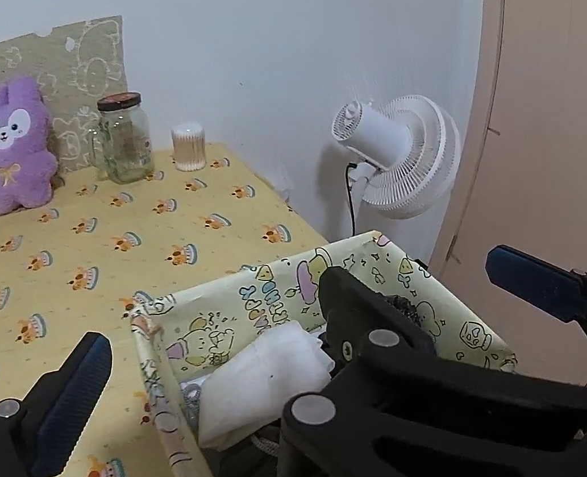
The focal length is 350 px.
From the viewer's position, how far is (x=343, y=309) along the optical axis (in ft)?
0.337

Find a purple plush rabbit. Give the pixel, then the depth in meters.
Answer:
[14, 148], 0.399 meters

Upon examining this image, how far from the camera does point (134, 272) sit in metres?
0.358

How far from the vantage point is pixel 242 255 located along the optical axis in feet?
1.303

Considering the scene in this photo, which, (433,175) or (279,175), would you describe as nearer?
(433,175)

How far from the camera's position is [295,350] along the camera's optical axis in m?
0.209

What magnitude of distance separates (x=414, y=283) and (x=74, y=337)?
30.1 centimetres

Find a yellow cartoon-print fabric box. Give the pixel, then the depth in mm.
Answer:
(278, 299), 247 mm

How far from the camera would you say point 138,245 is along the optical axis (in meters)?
0.396

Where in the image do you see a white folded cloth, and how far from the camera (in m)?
(267,378), 0.196 m

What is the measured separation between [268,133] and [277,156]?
0.213 feet

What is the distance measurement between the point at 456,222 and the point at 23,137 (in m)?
1.328

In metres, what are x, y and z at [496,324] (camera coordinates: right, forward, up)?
(0.789, 1.148, -0.316)

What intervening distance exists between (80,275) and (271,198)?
0.931 ft

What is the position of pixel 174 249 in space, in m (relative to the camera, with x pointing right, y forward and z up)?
(-0.140, 0.396, -0.014)

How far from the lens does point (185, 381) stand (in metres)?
0.239

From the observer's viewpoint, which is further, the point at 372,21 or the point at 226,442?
the point at 372,21

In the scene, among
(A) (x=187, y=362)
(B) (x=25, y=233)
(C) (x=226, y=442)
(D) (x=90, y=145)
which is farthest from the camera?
(D) (x=90, y=145)

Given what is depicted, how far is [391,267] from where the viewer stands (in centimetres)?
26.4

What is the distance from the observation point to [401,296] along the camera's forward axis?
0.838 feet
